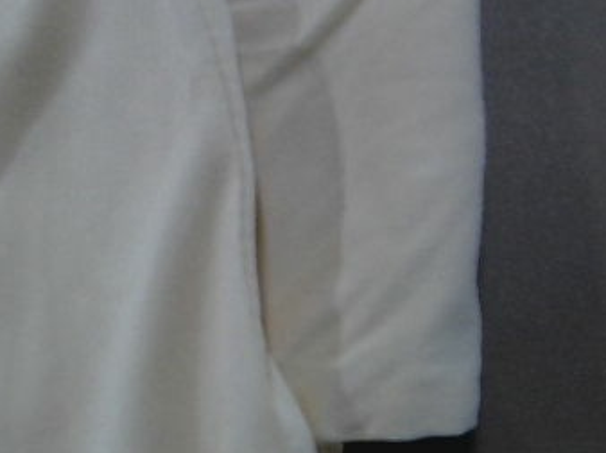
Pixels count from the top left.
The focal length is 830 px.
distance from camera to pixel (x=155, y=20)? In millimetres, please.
That's 177 mm.
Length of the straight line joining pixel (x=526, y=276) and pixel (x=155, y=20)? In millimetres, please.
Roughly 92 mm in a straight line.
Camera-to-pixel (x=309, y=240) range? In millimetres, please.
Its depth is about 171 mm.
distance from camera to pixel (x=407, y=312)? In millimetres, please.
It's 167 mm away.
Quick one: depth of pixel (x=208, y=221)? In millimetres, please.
Around 175 mm.
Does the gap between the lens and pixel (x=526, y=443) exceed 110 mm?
Yep.
